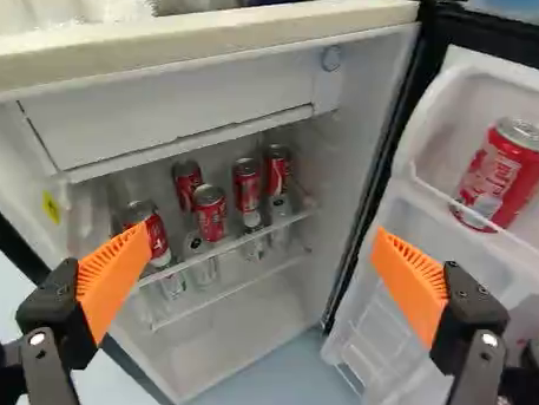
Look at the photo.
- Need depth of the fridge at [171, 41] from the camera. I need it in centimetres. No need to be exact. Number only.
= 20
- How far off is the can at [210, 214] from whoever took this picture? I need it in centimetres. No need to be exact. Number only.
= 49
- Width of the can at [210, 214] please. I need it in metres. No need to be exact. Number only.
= 0.06
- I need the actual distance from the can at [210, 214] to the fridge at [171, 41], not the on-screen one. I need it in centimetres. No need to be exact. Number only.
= 34
